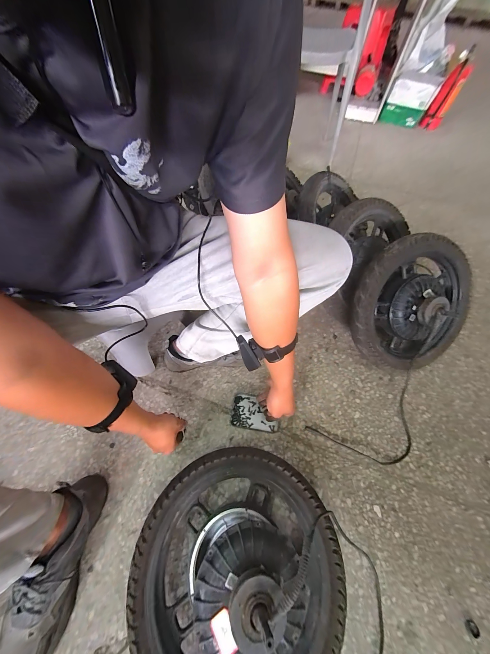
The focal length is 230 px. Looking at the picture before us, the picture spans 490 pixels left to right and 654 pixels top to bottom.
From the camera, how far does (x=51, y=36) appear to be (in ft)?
0.424

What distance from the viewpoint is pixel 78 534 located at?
0.433m

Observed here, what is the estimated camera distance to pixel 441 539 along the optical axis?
1.679ft

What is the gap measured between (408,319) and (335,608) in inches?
24.58

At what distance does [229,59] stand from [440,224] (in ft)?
5.045

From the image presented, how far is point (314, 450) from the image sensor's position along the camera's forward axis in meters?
0.596

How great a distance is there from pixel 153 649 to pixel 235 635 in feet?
0.540

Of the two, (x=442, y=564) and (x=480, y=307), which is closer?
(x=442, y=564)

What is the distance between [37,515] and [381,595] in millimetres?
664

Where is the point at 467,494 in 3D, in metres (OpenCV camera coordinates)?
(0.540, 0.405, 0.557)

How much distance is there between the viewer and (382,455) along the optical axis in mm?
594

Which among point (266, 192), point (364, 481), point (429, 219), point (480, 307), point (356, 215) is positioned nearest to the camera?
point (266, 192)

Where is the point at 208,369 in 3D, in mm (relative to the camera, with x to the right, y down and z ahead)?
(-110, 129, 698)

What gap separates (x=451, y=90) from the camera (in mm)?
1539

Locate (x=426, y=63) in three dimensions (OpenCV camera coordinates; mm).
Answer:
(1182, -1711, 1491)

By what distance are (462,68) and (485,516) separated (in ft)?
8.091

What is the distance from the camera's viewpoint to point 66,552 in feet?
1.348

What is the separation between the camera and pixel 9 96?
0.139 meters

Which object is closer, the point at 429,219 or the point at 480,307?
the point at 480,307

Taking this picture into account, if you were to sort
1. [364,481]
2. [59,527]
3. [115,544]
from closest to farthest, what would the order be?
1. [59,527]
2. [115,544]
3. [364,481]

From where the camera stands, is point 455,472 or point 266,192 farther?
point 455,472

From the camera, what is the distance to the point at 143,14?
134mm

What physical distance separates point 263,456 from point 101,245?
1.612 feet
